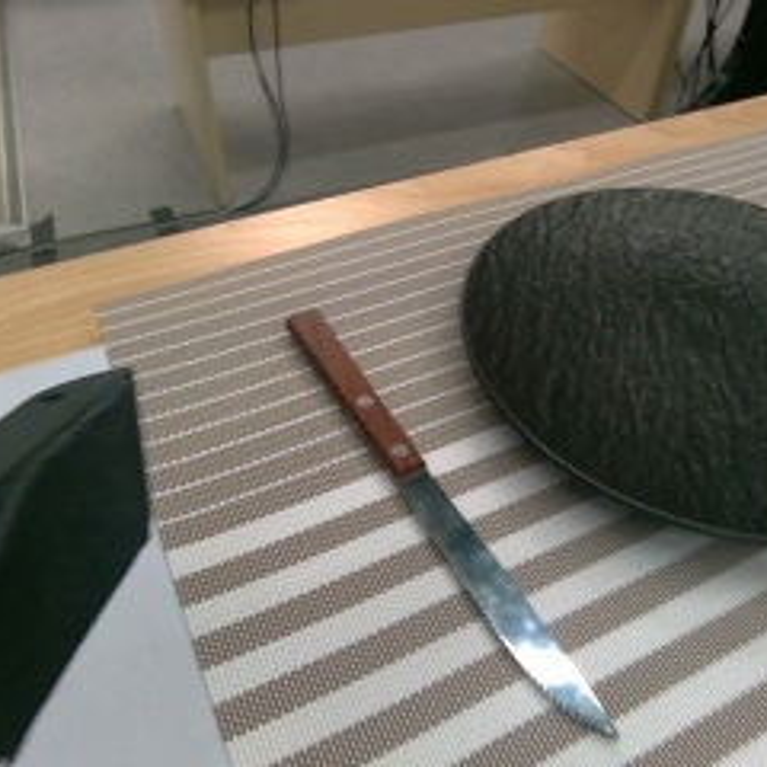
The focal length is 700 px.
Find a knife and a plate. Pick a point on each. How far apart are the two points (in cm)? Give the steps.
Knife: at (442, 516), depth ≈ 24.8 cm
Plate: at (704, 349), depth ≈ 30.3 cm
Offset in the image plane ≈ 13.3 cm
Depth offset = 30.3 − 24.8 = 5.5 cm
Total distance = √(offset in the image plane² + depth offset²) = √(13.3² + 5.5²) = 14.4 cm
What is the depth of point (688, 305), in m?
0.32
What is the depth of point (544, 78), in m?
2.16
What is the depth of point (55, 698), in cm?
20.7
